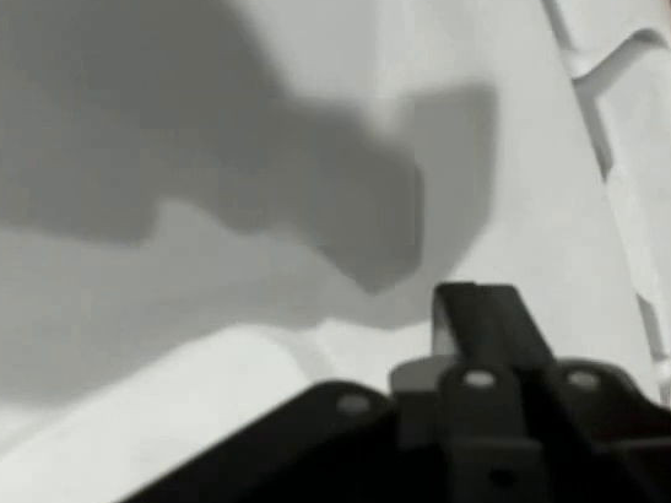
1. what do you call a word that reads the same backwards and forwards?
a palindrome
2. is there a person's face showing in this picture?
no, there's no face in view.
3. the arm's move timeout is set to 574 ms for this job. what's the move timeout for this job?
the move timeout is 574 ms.
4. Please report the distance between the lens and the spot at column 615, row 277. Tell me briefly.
Looks like 232 millimetres.
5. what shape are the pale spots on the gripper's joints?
small ovals
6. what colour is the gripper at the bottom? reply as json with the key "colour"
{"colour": "black"}
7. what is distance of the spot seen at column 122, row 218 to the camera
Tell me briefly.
Close to 167 millimetres.
